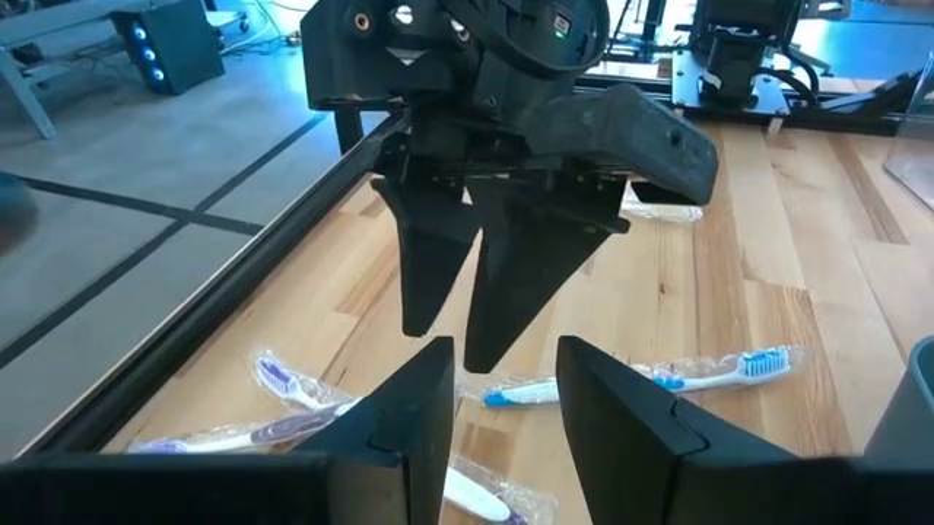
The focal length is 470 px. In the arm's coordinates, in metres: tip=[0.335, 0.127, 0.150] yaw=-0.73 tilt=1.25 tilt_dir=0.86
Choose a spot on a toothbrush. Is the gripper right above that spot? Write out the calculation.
Toothbrush: pixel (763, 365)
Going straight down, the gripper lands: below the image
Offset right in the image ~ 0.158 m
Offset up in the image ~ 0.111 m
Image right, in the arm's axes = (cos(yaw), sin(yaw)) = (cos(-0.73), sin(-0.73)) = (0.745, -0.667)
Image up, in the arm's axes = (-sin(yaw), cos(yaw)) = (0.667, 0.745)
Move = offset right * image right + offset up * image up = 0.158 * (0.745, -0.667) + 0.111 * (0.667, 0.745) = (0.192, -0.023) m
Target = tip + move = (0.335, 0.127) + (0.192, -0.023) = (0.527, 0.104) m
Length of the move = sqrt(0.192**2 + (-0.023)**2) = 0.193 m
Lined up (within 0.02 m)? 0.193 >= 0.02, so no
